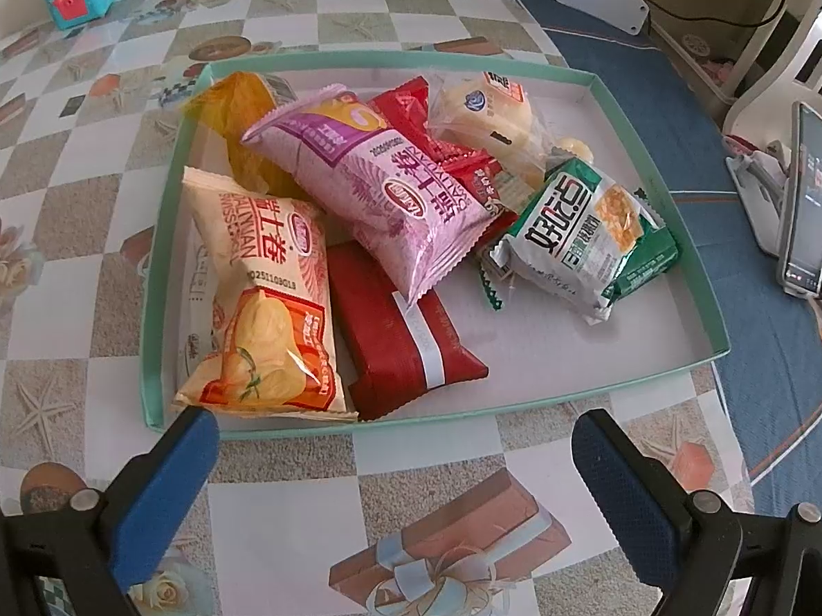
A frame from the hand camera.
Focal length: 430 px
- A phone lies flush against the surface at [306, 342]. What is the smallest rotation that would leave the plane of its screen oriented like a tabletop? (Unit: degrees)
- 54 degrees
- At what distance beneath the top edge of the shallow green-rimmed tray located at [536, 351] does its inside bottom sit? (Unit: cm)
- 2.5 centimeters
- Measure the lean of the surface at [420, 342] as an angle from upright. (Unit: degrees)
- 86 degrees
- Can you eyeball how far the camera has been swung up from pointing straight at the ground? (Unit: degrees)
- 25 degrees
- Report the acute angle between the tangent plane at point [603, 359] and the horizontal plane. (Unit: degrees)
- 1 degree
